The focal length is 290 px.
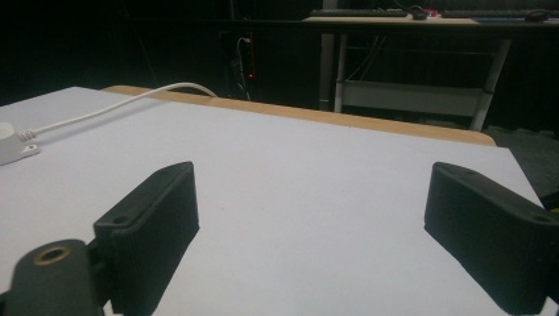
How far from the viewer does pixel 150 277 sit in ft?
0.219

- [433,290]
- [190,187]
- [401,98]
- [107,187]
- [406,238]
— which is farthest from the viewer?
[401,98]

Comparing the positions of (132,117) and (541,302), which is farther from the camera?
(132,117)

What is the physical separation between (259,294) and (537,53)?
7.794ft

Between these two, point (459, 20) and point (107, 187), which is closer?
point (107, 187)

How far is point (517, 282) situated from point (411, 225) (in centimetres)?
18.3

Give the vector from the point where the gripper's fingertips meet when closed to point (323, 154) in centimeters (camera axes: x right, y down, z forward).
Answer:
(4.5, -1.0, 23.4)

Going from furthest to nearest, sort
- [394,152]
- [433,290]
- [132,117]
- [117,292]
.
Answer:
[132,117] → [394,152] → [433,290] → [117,292]

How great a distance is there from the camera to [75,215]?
0.257 meters

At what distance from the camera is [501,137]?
1982mm

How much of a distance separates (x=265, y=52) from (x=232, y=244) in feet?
6.586

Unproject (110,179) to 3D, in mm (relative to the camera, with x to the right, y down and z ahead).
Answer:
(-181, 24, 306)

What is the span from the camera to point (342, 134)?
1.295 feet

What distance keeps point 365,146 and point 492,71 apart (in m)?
1.487

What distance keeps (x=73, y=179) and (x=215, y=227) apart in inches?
7.23

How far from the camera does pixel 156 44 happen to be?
63.09 inches

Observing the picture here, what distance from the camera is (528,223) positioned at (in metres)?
0.064

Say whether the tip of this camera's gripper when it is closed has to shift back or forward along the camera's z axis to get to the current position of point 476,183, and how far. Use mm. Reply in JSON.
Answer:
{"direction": "back", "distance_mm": 31}

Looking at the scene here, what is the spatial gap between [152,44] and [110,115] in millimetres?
1304

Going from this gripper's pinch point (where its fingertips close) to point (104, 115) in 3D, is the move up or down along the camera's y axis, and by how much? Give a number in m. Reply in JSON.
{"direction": "up", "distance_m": 0.078}

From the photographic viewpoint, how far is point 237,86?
6.401ft

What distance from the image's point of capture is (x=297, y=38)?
1916 mm

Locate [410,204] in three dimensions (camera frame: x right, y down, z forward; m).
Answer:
(0.121, 0.043, 0.263)

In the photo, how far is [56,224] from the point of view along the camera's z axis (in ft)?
0.808

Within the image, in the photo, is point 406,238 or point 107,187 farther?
point 107,187

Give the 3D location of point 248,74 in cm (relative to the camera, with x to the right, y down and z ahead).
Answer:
(-21.6, -59.0, 202.7)

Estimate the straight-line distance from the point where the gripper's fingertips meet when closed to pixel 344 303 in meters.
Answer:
0.114
